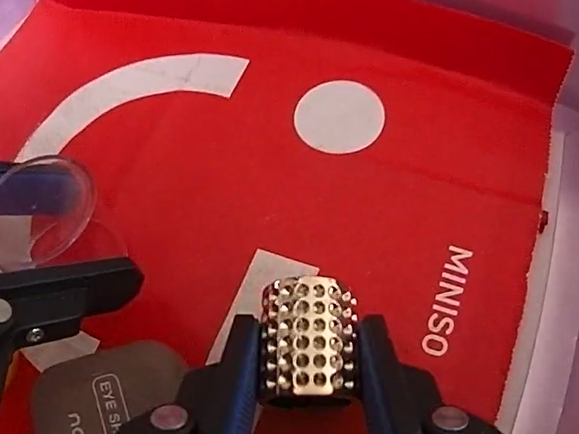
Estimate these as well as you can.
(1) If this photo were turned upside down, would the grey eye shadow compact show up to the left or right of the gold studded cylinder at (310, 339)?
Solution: right
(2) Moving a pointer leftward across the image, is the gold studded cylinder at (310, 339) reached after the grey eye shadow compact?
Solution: no
